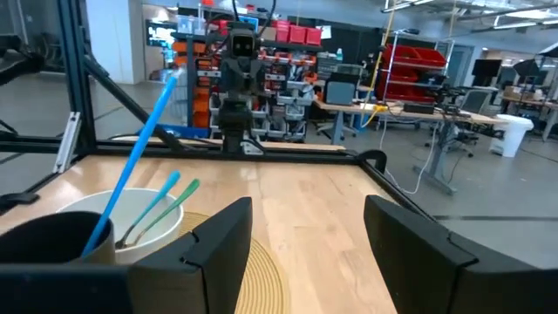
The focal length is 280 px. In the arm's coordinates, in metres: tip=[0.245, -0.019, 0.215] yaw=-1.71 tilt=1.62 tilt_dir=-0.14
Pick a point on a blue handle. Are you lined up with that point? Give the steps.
Blue handle: at (140, 145)
Going straight down, the gripper lands: below the picture
Offset right in the picture ≈ -0.130 m
Offset up in the picture ≈ 0.137 m
Picture right, in the arm's axes = (cos(yaw), sin(yaw)) = (cos(-1.71), sin(-1.71)) = (-0.139, -0.990)
Picture up, in the arm's axes = (-sin(yaw), cos(yaw)) = (0.990, -0.139)
Move = offset right * picture right + offset up * picture up = -0.130 * (-0.139, -0.990) + 0.137 * (0.990, -0.139) = (0.154, 0.110) m
New position = tip + move = (0.245, -0.019) + (0.154, 0.110) = (0.399, 0.091) m
Length of the move = sqrt(0.154^2 + 0.110^2) = 0.189 m
Lined up (within 0.02 m)? 0.189 >= 0.02, so no
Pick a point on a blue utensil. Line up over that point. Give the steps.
Blue utensil: at (175, 175)
Going straight down, the gripper lands: below the picture
Offset right in the picture ≈ -0.158 m
Offset up in the picture ≈ 0.292 m
Picture right, in the arm's axes = (cos(yaw), sin(yaw)) = (cos(-1.71), sin(-1.71)) = (-0.139, -0.990)
Picture up, in the arm's axes = (-sin(yaw), cos(yaw)) = (0.990, -0.139)
Move = offset right * picture right + offset up * picture up = -0.158 * (-0.139, -0.990) + 0.292 * (0.990, -0.139) = (0.311, 0.116) m
New position = tip + move = (0.245, -0.019) + (0.311, 0.116) = (0.556, 0.097) m
Length of the move = sqrt(0.311^2 + 0.116^2) = 0.332 m
Lined up before the move (within 0.02 m)? 0.332 >= 0.02, so no
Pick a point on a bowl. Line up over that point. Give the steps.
Bowl: at (136, 197)
Going straight down, the gripper lands: below the picture
Offset right in the picture ≈ -0.210 m
Offset up in the picture ≈ 0.274 m
Picture right, in the arm's axes = (cos(yaw), sin(yaw)) = (cos(-1.71), sin(-1.71)) = (-0.139, -0.990)
Picture up, in the arm's axes = (-sin(yaw), cos(yaw)) = (0.990, -0.139)
Move = offset right * picture right + offset up * picture up = -0.210 * (-0.139, -0.990) + 0.274 * (0.990, -0.139) = (0.300, 0.170) m
New position = tip + move = (0.245, -0.019) + (0.300, 0.170) = (0.545, 0.151) m
Length of the move = sqrt(0.300^2 + 0.170^2) = 0.345 m
Lined up before the move (within 0.02 m)? 0.345 >= 0.02, so no
